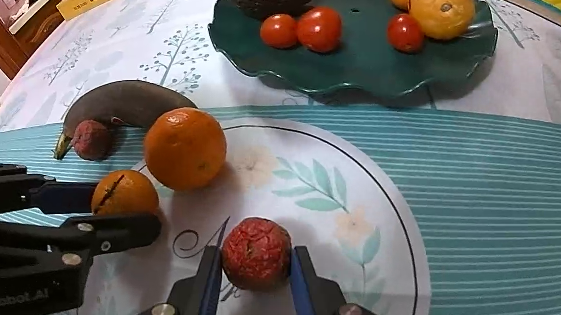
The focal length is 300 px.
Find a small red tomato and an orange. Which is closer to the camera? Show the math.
Small red tomato: at (320, 24), depth ~ 17.9 cm
Orange: at (186, 141), depth ~ 14.2 cm
Compare the depths: 14.2 < 17.9
Closer to the camera: orange
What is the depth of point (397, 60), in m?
0.178
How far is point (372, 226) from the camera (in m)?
0.134
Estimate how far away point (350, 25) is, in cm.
20.9
